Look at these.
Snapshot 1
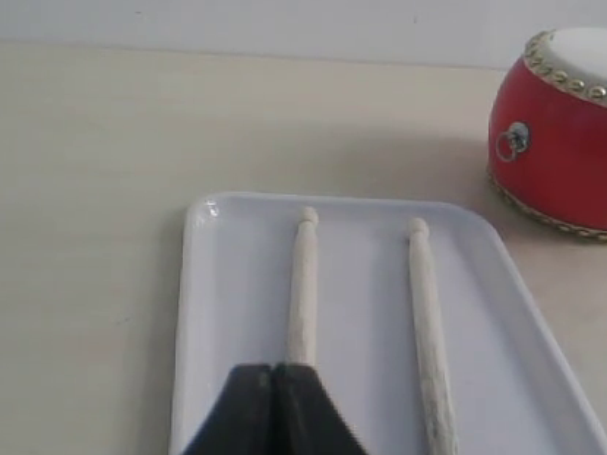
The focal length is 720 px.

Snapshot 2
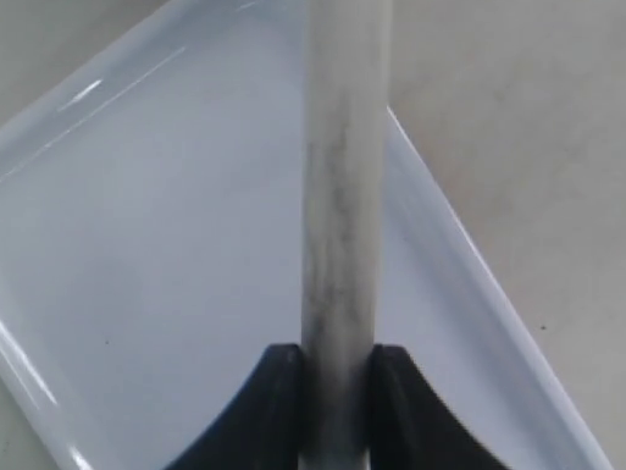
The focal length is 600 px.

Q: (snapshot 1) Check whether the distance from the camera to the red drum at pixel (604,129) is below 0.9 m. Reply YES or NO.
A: YES
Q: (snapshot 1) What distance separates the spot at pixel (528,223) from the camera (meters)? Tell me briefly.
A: That's 0.495 m.
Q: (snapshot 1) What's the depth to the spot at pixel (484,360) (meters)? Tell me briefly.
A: Roughly 0.381 m from the viewpoint.
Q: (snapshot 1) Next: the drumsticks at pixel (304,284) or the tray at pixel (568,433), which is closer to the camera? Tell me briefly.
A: The tray is in front.
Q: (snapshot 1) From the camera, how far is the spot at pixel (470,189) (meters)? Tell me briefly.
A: About 0.521 m.
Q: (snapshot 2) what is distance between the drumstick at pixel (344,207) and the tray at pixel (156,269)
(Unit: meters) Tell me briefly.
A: That's roughly 0.162 m.
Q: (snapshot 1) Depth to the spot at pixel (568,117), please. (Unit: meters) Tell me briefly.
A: It's roughly 0.443 m from the lens.
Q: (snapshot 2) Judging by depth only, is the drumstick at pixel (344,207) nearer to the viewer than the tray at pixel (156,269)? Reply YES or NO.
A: YES
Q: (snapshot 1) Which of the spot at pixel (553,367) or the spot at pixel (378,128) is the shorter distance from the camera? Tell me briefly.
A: The spot at pixel (553,367) sits closer.
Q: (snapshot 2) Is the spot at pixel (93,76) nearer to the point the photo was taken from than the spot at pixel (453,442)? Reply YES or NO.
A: NO
